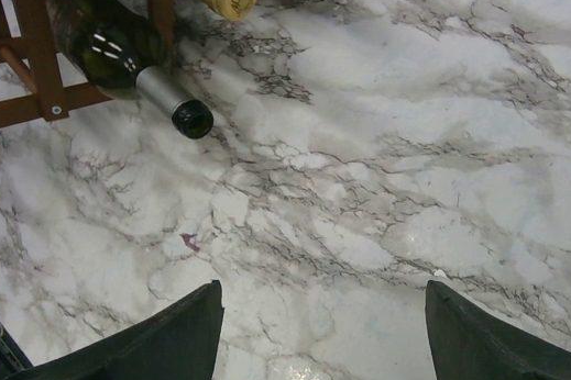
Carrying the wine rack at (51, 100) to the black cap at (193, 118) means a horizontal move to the right in the frame.
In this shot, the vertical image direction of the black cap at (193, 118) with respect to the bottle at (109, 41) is down.
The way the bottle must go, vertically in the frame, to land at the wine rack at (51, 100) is down.
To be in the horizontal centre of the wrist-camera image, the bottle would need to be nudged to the right.
